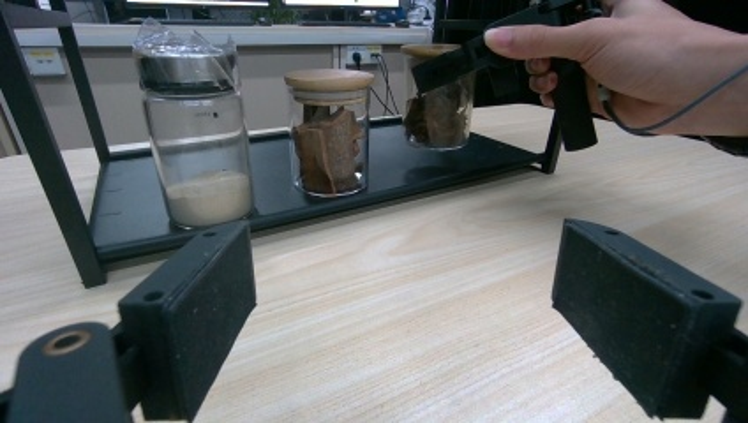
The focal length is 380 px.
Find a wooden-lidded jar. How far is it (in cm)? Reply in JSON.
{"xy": [329, 92], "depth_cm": 26.4}
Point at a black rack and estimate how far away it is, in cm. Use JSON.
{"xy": [127, 233], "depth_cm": 24.5}
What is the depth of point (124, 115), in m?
1.413
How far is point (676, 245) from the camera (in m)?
0.264
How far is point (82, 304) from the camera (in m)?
0.198
